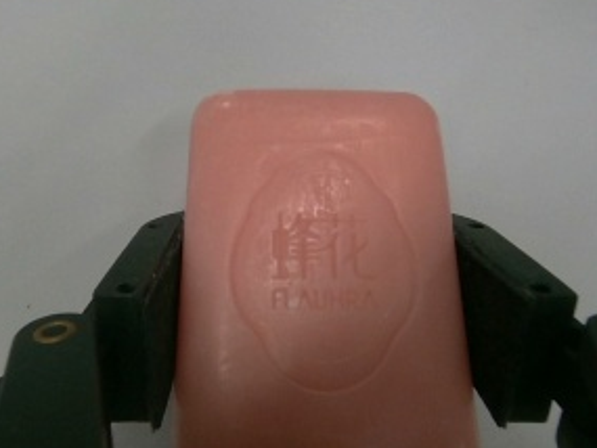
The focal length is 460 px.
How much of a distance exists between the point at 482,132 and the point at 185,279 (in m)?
0.089

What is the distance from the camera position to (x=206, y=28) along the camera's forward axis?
0.418ft

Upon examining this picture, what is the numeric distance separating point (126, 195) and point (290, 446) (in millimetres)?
72

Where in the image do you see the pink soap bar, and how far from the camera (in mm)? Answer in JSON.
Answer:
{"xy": [321, 283], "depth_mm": 74}

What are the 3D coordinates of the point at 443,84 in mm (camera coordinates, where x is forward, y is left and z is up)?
(127, -39, 38)

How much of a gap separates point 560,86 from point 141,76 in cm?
11.5

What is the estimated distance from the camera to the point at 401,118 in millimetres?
83

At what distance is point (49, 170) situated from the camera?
0.366 feet

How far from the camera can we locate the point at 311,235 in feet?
0.246

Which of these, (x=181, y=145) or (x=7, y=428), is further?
(x=181, y=145)

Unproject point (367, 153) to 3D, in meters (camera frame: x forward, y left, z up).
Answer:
(0.080, -0.012, 0.012)

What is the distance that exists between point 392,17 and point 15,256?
0.395 feet

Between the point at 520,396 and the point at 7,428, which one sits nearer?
the point at 7,428

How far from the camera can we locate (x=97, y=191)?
111 millimetres

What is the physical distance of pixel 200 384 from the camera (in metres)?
0.071

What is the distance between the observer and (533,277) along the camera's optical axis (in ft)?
0.239

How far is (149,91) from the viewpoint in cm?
12.0
